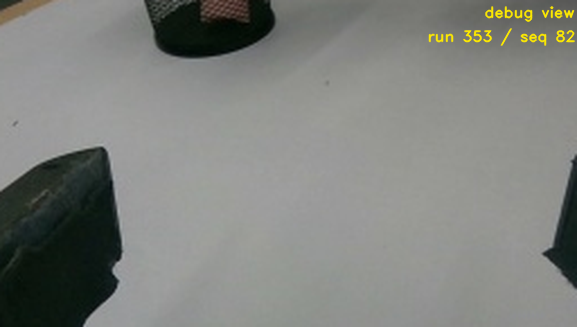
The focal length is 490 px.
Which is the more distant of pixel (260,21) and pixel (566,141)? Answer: Pixel (260,21)
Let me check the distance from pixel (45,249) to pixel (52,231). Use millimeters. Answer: Roughly 3 millimetres
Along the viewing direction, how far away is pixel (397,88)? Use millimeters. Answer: Roughly 265 millimetres
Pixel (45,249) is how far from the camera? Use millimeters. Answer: Roughly 74 millimetres
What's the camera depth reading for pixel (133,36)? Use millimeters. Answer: Roughly 357 millimetres
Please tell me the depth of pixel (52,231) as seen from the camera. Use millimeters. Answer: Roughly 76 millimetres
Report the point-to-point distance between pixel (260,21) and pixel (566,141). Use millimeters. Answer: Roughly 202 millimetres
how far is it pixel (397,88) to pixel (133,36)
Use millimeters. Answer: Roughly 199 millimetres
